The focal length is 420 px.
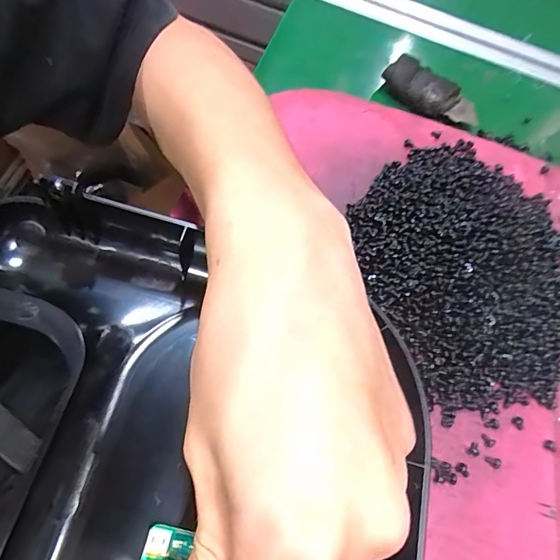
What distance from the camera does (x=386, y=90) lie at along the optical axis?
0.300m

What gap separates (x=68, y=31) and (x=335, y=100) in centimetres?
16.1

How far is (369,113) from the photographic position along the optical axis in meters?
0.277

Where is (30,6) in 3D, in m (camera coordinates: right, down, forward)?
(-0.125, -0.137, 0.211)

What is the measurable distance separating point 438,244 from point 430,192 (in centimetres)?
4.0

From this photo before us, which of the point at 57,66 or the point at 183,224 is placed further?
the point at 57,66

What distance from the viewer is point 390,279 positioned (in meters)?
0.220

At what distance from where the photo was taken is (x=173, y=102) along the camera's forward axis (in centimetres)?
20.2

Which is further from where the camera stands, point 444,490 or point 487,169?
point 487,169

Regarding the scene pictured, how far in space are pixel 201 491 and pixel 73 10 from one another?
240 mm

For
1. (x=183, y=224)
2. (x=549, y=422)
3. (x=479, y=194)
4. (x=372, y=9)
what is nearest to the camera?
(x=183, y=224)

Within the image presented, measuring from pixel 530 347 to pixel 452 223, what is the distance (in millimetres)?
76

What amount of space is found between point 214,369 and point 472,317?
153 millimetres

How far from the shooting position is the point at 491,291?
22.0 cm

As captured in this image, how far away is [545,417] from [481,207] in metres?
0.114

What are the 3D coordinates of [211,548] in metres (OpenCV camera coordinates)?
(-0.021, 0.082, 0.129)

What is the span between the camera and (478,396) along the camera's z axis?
0.696ft

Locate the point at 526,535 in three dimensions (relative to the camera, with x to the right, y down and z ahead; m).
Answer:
(0.113, 0.118, 0.194)

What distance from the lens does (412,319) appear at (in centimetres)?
21.6

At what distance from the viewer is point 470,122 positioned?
299 mm

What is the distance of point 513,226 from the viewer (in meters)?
0.227

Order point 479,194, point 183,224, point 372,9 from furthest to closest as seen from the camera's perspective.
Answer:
1. point 372,9
2. point 479,194
3. point 183,224
